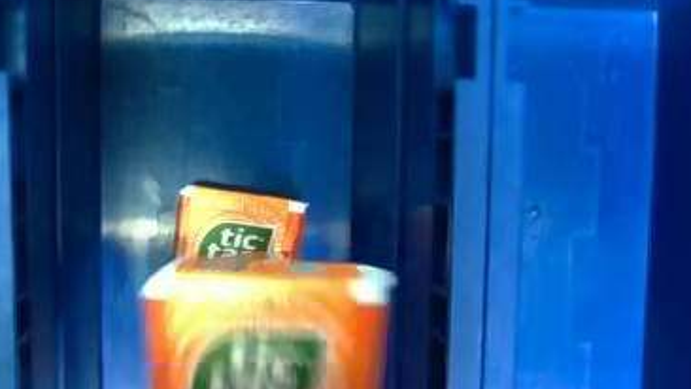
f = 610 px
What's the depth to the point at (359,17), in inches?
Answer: around 7.6 inches
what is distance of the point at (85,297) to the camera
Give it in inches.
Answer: around 6.3 inches
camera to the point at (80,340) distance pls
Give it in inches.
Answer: around 6.0 inches
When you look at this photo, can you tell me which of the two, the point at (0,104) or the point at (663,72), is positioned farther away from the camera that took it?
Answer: the point at (663,72)
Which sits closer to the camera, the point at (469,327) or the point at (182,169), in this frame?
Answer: the point at (469,327)
